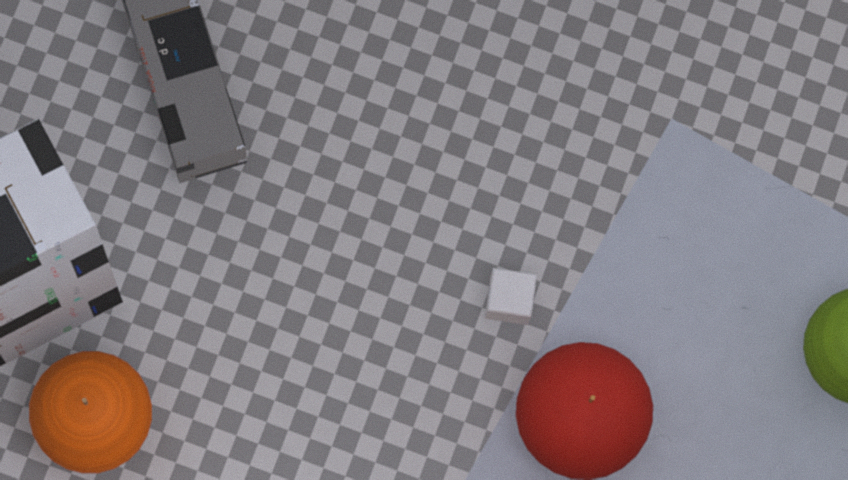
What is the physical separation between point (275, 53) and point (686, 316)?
0.941 feet

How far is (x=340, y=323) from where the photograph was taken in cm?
151.0

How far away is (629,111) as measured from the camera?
154.5 centimetres

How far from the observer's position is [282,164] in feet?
5.017

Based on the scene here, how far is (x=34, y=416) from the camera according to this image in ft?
4.731

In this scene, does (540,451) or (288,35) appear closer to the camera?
(540,451)

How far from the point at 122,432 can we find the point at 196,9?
252 mm

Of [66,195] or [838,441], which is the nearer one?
[66,195]

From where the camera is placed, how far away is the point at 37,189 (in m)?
1.316

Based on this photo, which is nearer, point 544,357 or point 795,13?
point 544,357

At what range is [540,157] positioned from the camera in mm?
1537

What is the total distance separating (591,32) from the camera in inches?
61.22

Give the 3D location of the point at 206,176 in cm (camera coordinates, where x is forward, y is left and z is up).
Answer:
(152.6, 12.7, 3.7)

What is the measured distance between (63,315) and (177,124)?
5.06 inches

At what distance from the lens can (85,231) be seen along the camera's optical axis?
1.315 m

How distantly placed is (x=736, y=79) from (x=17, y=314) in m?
0.452

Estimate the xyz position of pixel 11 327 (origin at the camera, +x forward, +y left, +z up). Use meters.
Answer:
(1.422, 0.224, -0.048)
